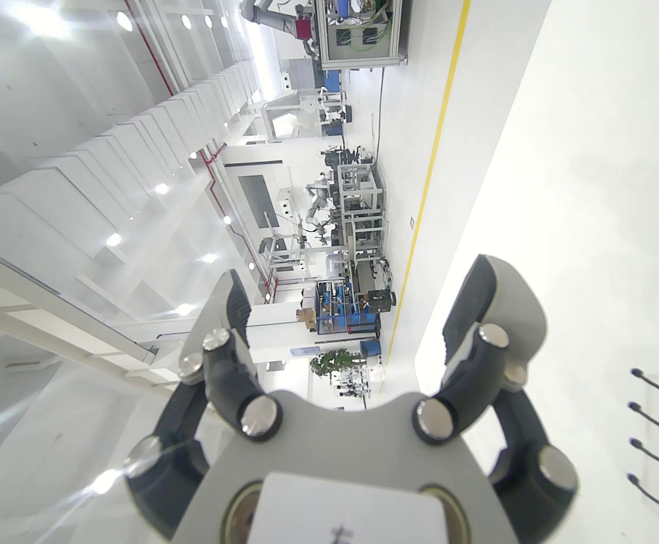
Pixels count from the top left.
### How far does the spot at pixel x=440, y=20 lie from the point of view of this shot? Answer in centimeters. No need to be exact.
170

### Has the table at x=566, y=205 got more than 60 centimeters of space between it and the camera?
no

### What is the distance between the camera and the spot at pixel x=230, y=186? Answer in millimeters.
6744

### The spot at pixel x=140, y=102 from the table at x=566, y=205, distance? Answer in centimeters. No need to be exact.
671

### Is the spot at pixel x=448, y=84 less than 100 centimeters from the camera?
no

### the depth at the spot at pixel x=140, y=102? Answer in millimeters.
4482

